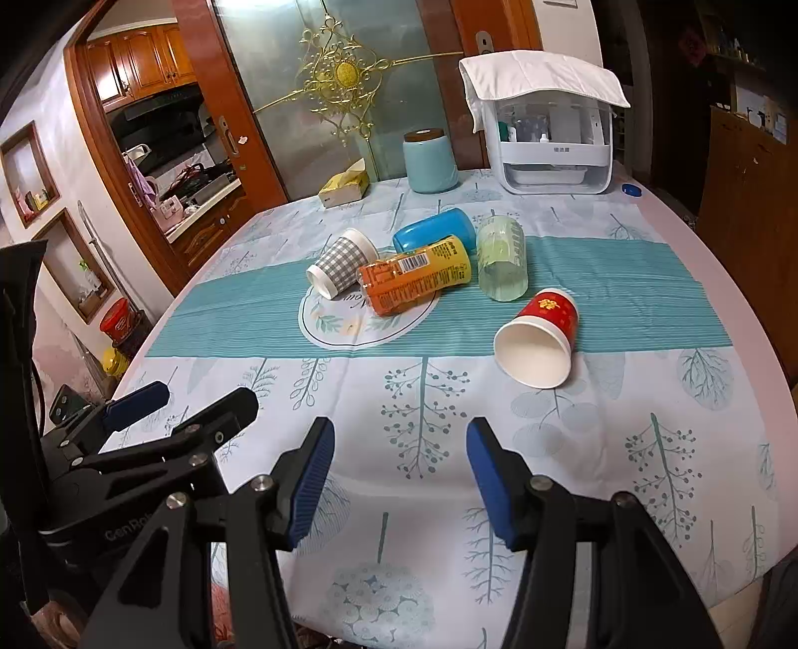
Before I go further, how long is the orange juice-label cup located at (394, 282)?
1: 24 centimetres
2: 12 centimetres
2
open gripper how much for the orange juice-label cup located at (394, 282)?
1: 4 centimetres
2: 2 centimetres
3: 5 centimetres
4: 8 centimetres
3
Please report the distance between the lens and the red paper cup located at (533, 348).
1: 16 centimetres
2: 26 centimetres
2
